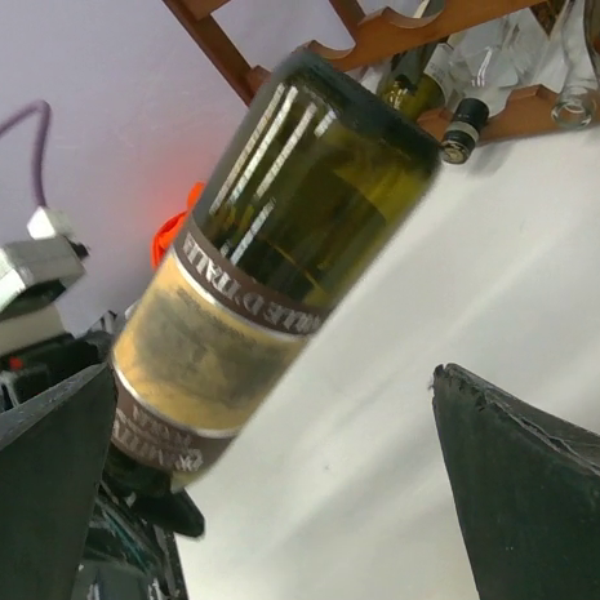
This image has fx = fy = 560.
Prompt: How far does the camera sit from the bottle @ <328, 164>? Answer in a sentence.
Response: The camera sees the bottle @ <328, 164> at a depth of 18.4 cm.

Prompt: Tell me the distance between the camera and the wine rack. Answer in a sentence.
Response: Measured from the camera, the wine rack is 49.5 cm away.

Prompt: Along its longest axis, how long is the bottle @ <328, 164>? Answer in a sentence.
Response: The estimated length of the bottle @ <328, 164> is 18.4 cm.

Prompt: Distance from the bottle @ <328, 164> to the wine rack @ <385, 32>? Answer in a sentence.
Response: The real-world distance between the wine rack @ <385, 32> and the bottle @ <328, 164> is approximately 37.8 cm.

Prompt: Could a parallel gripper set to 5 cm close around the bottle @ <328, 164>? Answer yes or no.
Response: No.

